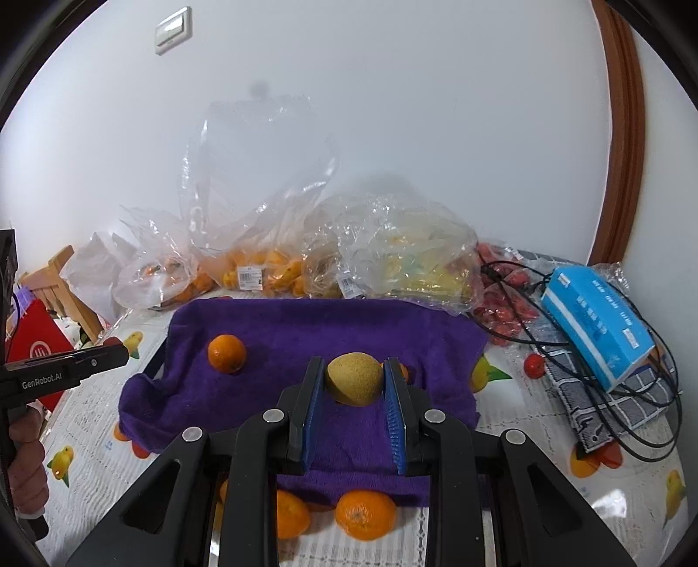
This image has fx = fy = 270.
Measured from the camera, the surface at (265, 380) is 264 mm away.
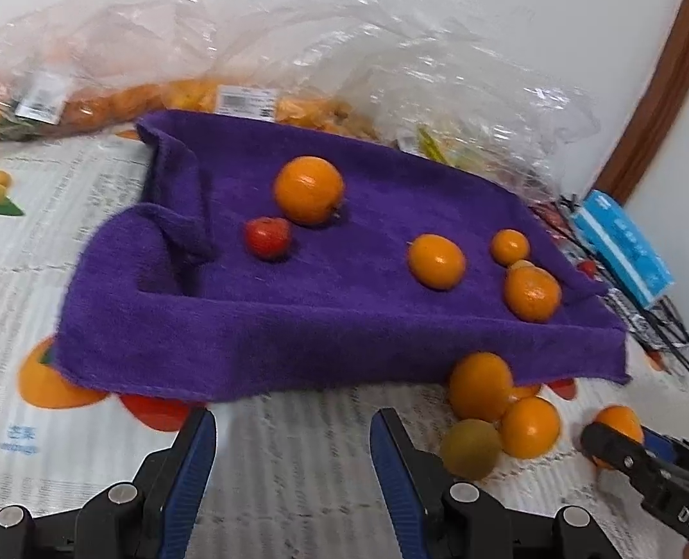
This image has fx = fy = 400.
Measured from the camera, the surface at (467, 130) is 354 mm away.
